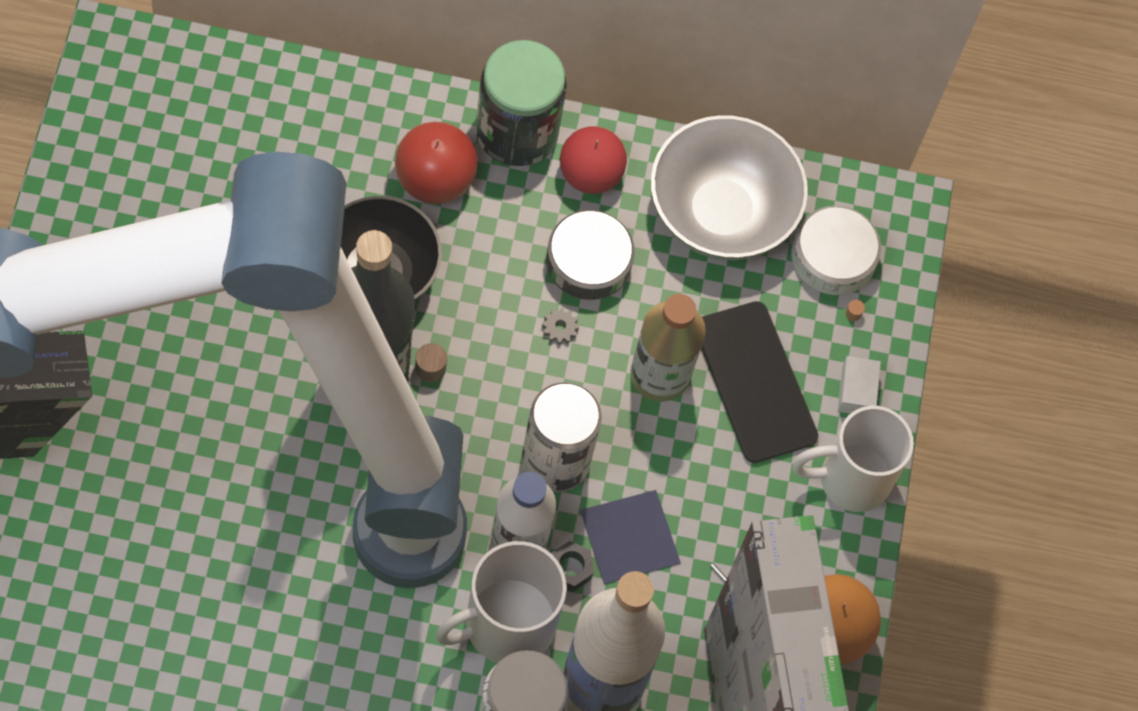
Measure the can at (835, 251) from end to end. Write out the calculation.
Physical size ≈ 8.9 cm
Opposite edges: (820, 290), (852, 209)
Size in pixels = √((852 - 820)² + (290 - 209)²) = 87 px
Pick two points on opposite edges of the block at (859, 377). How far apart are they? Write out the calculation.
Physical size ≈ 5.1 cm
Opposite edges: (856, 409), (861, 358)
Size in pixels = √((861 - 856)² + (409 - 358)²) = 51 px
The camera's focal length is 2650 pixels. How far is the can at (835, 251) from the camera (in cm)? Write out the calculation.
Depth = focal length · physical size / size in pixels = 2650 · 8.9 / 87 = 271.1 cm
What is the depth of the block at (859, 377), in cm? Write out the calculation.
Depth = focal length · physical size / size in pixels = 2650 · 5.1 / 51 = 265.0 cm
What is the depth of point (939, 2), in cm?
283.1
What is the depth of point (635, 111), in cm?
317.2
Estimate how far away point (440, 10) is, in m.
3.041
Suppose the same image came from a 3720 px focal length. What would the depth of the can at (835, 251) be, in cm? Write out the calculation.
Depth = focal length · physical size / size in pixels = 3720 · 8.9 / 87 = 380.6 cm
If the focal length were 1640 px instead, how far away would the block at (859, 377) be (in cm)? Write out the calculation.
Depth = focal length · physical size / size in pixels = 1640 · 5.1 / 51 = 164.0 cm
